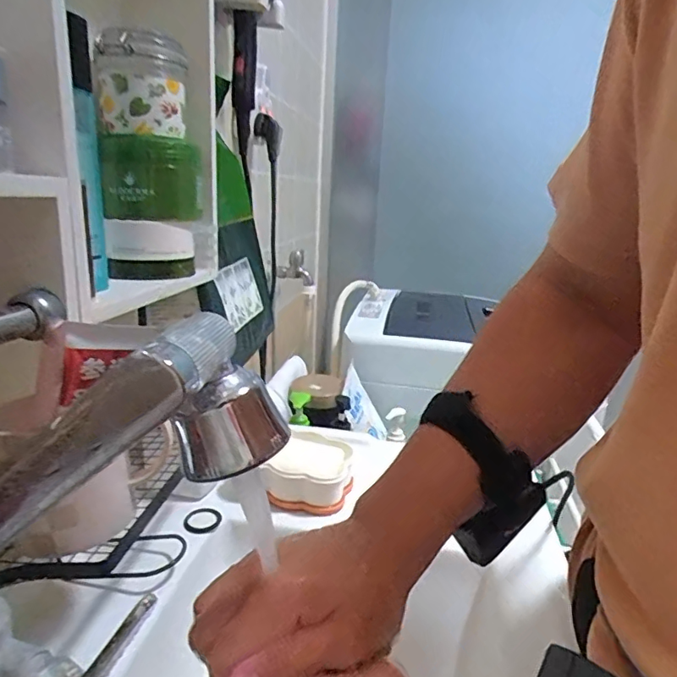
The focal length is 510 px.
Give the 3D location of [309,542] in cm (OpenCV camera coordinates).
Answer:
(-1.6, 11.5, 28.8)

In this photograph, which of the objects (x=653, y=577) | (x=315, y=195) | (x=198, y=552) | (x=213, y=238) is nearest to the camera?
(x=653, y=577)

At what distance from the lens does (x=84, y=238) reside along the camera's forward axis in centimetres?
33.4

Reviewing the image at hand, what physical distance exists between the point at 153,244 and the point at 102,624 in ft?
1.036

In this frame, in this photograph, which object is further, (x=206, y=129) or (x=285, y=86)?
(x=285, y=86)

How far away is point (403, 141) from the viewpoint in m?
1.762

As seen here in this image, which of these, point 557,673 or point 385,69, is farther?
point 385,69

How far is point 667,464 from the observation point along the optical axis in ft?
0.664

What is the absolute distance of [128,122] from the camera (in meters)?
0.455

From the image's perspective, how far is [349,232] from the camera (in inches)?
68.64

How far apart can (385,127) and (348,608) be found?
1.667 meters

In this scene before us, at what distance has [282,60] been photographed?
1300 mm

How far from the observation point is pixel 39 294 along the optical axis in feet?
1.027

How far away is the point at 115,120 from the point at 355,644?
45.3 centimetres

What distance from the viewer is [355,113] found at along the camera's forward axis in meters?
1.689

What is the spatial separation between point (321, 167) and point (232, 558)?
4.518ft

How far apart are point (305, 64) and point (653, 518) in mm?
1537

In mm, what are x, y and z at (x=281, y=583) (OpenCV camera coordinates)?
(-30, 127, 264)

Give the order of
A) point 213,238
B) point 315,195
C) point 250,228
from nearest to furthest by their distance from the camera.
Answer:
point 213,238, point 250,228, point 315,195

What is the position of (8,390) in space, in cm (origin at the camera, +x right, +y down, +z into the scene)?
(-23.5, 3.7, 36.5)

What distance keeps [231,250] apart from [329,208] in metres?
1.061

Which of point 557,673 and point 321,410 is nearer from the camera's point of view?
point 557,673

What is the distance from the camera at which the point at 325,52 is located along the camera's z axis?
1.577 metres
